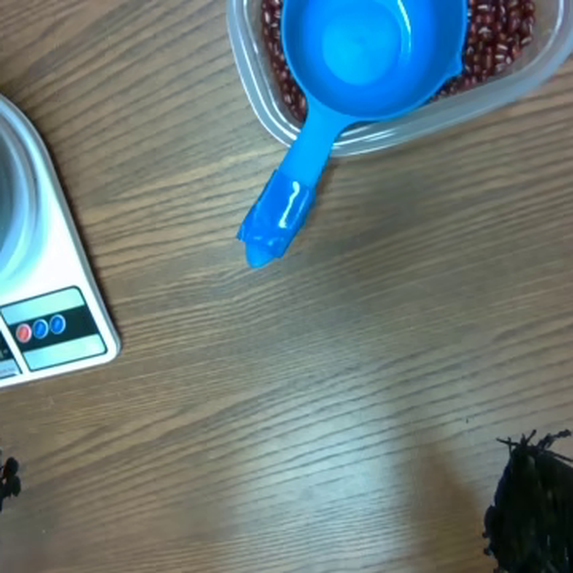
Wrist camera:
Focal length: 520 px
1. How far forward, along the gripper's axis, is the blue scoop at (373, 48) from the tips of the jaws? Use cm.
21.7
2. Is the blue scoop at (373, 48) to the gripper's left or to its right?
right
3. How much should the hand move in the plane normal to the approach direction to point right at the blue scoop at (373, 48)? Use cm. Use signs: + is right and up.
(6.0, 7.2)
